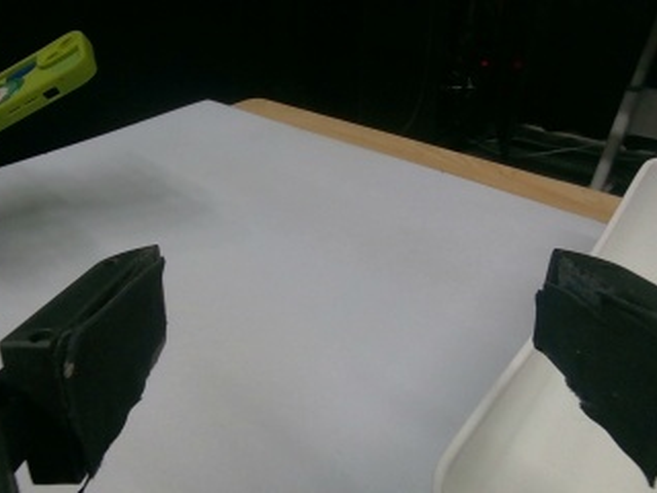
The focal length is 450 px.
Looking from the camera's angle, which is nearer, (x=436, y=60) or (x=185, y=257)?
(x=185, y=257)

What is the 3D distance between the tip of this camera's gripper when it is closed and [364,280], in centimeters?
22.0

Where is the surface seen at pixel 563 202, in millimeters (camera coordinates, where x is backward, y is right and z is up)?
(-455, 233, 44)

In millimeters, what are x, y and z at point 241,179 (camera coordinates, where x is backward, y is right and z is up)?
(-464, -92, 70)

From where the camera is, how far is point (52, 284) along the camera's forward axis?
32.7 cm

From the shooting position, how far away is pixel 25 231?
0.387m

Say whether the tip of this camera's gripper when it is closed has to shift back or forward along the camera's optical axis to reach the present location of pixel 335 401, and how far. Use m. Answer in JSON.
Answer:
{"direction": "forward", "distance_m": 0.135}

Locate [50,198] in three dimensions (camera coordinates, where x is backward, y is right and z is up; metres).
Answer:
(-0.434, -0.281, 0.049)

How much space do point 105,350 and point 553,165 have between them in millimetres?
2071

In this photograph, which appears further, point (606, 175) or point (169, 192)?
point (606, 175)

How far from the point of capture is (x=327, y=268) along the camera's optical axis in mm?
343

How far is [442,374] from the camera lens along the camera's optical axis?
0.262 m

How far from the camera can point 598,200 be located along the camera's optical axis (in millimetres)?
462

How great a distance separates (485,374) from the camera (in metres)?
0.262

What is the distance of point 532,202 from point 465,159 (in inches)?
5.54

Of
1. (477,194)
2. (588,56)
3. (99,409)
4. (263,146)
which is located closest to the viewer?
(99,409)

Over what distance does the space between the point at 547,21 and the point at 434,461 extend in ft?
5.219

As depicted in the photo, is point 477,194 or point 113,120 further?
point 113,120

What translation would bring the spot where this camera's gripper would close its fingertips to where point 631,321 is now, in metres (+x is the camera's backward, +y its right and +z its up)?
(0.041, 0.045, -0.005)

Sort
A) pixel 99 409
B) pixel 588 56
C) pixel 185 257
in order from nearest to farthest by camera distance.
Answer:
pixel 99 409 < pixel 185 257 < pixel 588 56

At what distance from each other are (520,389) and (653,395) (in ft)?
0.382

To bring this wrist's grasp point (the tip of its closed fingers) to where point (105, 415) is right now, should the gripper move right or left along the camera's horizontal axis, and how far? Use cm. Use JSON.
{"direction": "left", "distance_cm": 3.8}

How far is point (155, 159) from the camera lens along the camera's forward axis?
50.6cm

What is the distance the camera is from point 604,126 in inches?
77.29

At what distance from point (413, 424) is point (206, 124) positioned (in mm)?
486

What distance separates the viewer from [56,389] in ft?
0.193

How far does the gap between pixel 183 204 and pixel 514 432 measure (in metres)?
0.333
